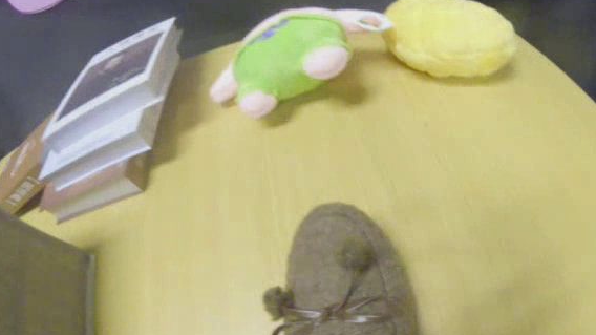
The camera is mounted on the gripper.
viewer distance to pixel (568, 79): 0.396 m
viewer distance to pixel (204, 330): 0.261 m
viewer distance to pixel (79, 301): 0.292 m
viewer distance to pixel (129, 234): 0.362 m
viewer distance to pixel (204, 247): 0.327 m
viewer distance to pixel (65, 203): 0.384 m
